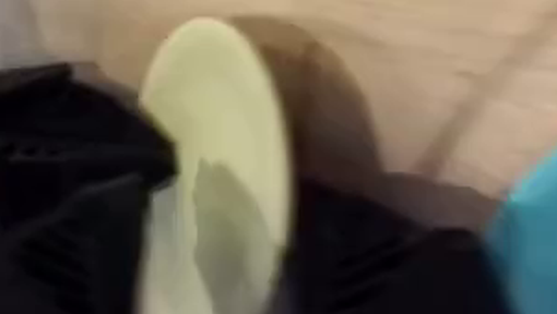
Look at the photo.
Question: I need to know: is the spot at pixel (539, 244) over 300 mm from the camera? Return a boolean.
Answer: False

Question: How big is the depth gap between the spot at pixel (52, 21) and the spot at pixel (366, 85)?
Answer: 83 mm.

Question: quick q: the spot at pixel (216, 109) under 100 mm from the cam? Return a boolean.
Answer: False

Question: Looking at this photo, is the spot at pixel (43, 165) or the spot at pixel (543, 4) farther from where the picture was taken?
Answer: The spot at pixel (43, 165).

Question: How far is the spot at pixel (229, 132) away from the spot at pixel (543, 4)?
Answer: 96 mm.

